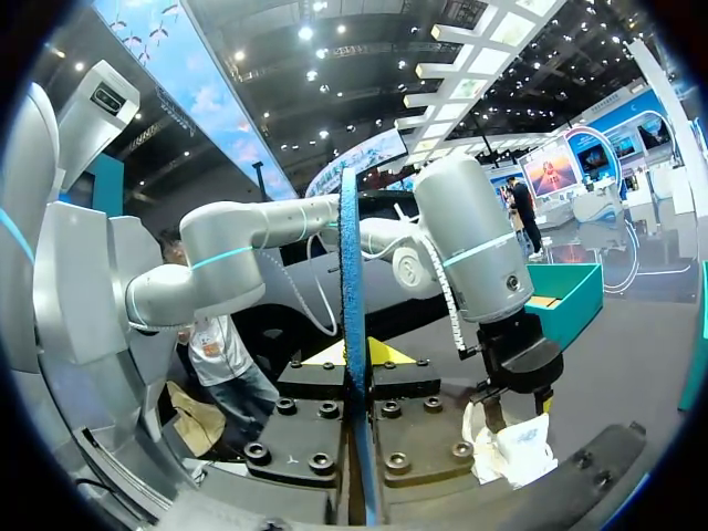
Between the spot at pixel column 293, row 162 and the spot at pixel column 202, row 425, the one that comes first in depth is the spot at pixel column 202, row 425.
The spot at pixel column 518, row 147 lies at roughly 675 cm from the camera.
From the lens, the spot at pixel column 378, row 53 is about 371 cm away.
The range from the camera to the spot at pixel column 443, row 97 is 526 cm.
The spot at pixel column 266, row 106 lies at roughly 442 cm from the camera.
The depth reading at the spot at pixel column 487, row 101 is 557 cm.
